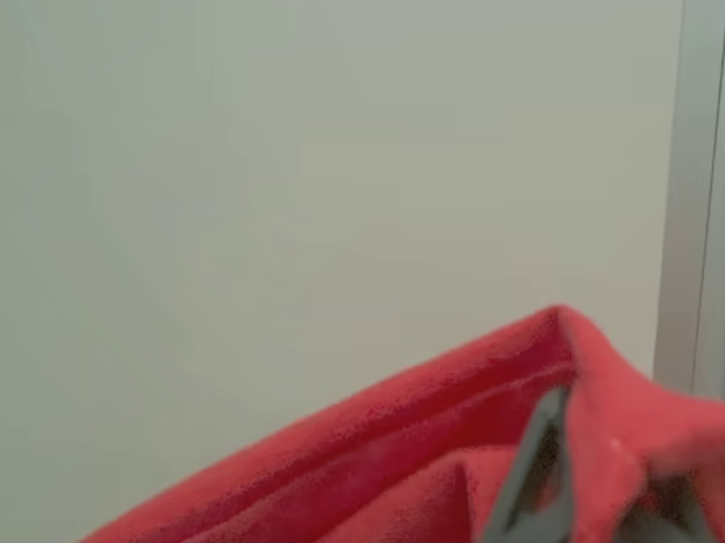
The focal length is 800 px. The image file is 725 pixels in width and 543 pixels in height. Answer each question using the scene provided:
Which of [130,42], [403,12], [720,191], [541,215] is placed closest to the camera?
[720,191]

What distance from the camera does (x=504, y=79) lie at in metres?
0.384

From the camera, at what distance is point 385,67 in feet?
1.375

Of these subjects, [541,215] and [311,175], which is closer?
[541,215]

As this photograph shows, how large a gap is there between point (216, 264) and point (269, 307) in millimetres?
41

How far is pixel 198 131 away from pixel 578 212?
0.726 feet

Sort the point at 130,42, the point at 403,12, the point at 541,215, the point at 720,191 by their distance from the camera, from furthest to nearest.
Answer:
the point at 130,42, the point at 403,12, the point at 541,215, the point at 720,191

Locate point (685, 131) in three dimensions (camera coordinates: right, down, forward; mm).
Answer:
(141, -66, 340)

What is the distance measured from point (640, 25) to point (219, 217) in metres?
0.250

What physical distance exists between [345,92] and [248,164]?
0.070m

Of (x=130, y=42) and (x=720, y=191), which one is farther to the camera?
(x=130, y=42)

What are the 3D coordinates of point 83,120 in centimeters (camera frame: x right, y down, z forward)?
(-15.2, -8.4, 52.8)

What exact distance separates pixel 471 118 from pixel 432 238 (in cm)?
6.2

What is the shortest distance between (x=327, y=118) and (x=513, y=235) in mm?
117

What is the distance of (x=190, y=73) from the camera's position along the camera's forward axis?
48.4cm

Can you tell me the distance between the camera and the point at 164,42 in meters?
0.492

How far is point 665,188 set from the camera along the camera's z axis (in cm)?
34.5

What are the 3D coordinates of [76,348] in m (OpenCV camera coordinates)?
(-0.167, 0.049, 0.546)

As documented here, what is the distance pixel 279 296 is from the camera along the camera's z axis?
46.1 cm

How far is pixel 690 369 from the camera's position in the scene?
13.53 inches

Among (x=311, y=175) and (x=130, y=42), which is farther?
(x=130, y=42)

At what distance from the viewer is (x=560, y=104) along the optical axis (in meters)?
0.370

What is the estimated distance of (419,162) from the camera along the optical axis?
0.411 metres
